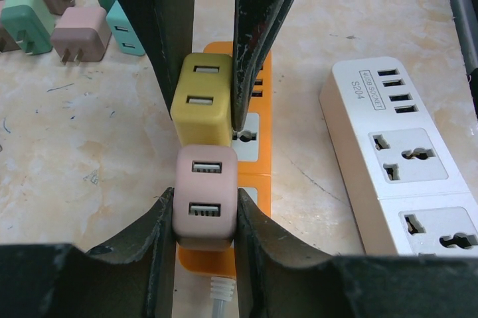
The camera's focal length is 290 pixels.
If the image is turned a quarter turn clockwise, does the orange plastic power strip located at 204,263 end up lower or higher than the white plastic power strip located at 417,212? higher
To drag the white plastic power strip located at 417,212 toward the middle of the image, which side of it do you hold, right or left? left
